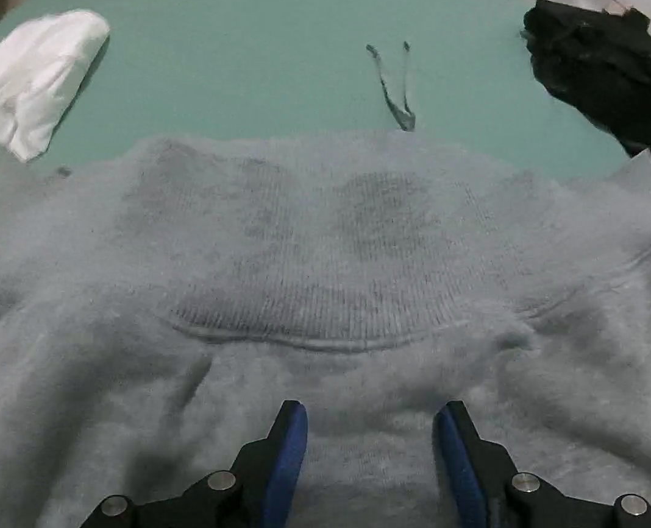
Between point (80, 419) and point (142, 278), the lens is nearest to point (80, 419).
The 3D distance between point (105, 107) and point (142, 278) comes to 7 in.
Looking at point (459, 77) and point (266, 220), what sits nearer the lens is point (266, 220).
Point (105, 107) is at a depth of 9 in.
Point (341, 83) sits 11 in from the camera.
The depth of point (373, 102) is 10 in.
Point (80, 419) and point (341, 83) are 11 in apart.
